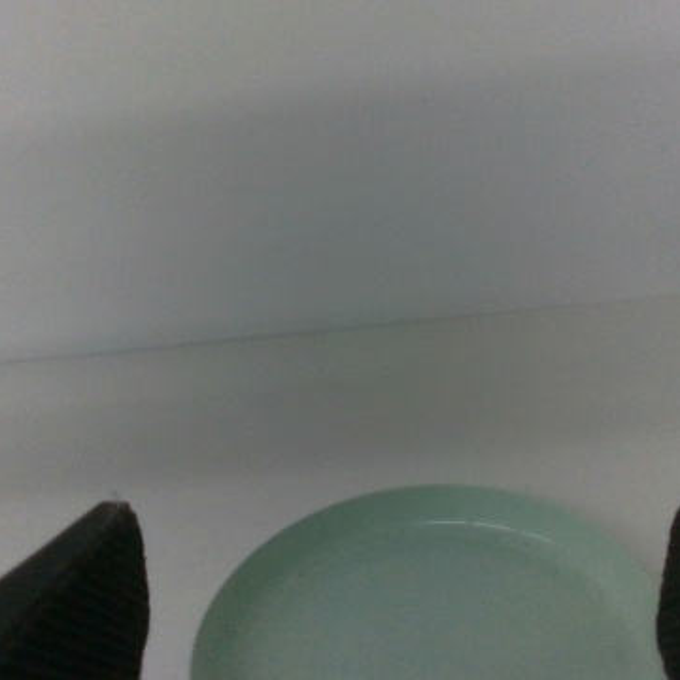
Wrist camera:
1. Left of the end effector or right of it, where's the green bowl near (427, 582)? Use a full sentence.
For alignment with the green bowl near (427, 582), the direction of travel is right.
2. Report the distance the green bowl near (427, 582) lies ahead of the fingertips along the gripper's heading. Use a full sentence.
Along the gripper's pointing direction, the green bowl near (427, 582) lies ahead of the fingertips by 22.2 cm.
